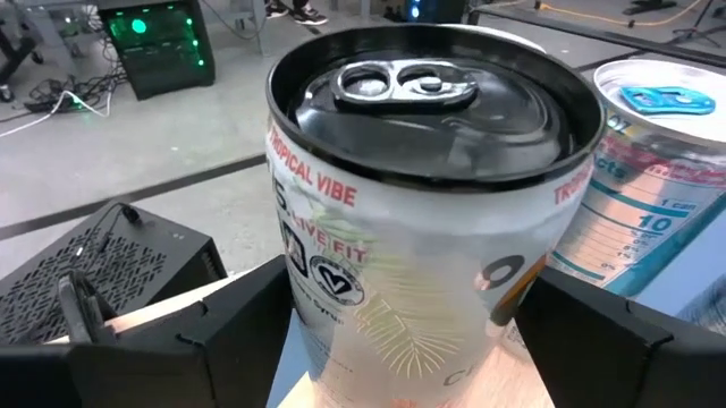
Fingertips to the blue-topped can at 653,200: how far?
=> approx. 8.6 cm
